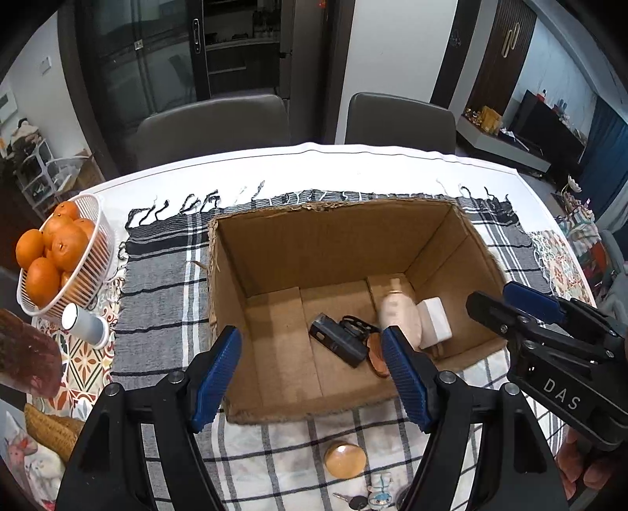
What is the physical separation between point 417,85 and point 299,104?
75.0cm

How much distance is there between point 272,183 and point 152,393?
0.408 meters

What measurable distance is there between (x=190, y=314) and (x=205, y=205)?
0.199 metres

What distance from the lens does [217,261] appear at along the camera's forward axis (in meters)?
0.160

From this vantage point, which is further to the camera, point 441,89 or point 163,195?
point 441,89

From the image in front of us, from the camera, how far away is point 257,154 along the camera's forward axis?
18.49 inches

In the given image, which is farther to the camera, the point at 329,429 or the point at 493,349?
the point at 329,429

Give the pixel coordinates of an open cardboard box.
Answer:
(275, 251)

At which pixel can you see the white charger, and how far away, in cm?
[434,322], 24.2 cm

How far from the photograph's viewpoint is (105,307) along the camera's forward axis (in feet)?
0.872

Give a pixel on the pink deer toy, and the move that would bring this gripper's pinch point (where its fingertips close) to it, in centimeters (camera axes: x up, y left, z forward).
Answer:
(398, 317), offset (-1.9, -9.5, 11.5)

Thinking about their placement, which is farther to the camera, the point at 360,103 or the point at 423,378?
the point at 360,103

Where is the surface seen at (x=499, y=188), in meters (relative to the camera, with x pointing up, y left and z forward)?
(0.228, -0.545, 0.515)

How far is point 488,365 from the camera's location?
10.43 inches

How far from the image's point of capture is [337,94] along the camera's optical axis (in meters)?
1.067

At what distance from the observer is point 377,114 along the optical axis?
0.519 meters

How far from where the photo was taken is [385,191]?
0.432m

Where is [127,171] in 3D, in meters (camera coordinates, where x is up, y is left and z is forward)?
(0.681, 1.313, 1.256)

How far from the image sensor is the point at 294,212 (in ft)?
0.608

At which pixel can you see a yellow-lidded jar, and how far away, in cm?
[344,459], 17.7 cm

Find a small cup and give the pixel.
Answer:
(84, 324)

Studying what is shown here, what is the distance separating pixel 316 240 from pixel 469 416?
18.8cm
